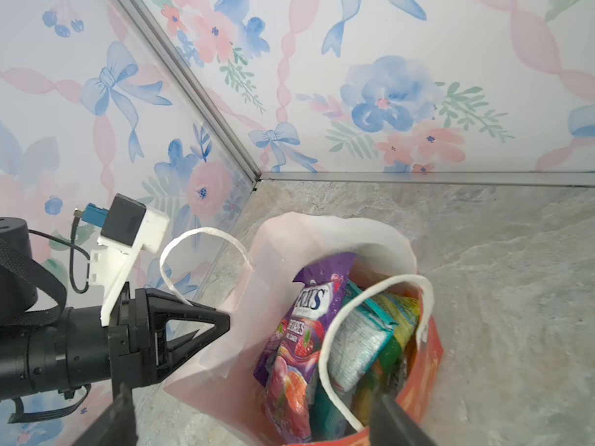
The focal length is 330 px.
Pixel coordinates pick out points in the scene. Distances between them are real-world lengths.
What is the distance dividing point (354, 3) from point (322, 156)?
0.31 meters

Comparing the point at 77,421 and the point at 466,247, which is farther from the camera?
the point at 77,421

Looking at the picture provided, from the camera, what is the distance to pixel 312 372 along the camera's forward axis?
27.5 centimetres

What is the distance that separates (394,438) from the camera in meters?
0.08

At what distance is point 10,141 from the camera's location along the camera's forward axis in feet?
1.51

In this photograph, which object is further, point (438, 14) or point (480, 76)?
point (480, 76)

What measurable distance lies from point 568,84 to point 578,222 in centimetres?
16.5

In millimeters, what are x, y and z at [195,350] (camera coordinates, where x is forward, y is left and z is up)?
(286, 93, -108)

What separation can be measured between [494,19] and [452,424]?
0.45 metres

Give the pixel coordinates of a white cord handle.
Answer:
(399,280)

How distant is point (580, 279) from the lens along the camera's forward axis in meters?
0.45

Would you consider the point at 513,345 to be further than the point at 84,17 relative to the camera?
No

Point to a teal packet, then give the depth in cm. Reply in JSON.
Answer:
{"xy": [363, 339], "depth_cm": 29.1}

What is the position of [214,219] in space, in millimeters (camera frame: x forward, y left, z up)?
(821, 219, 8)

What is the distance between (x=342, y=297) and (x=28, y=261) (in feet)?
0.81

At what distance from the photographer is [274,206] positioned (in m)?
0.78

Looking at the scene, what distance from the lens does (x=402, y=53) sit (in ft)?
1.65

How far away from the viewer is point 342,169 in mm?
748

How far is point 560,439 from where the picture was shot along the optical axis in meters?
0.37
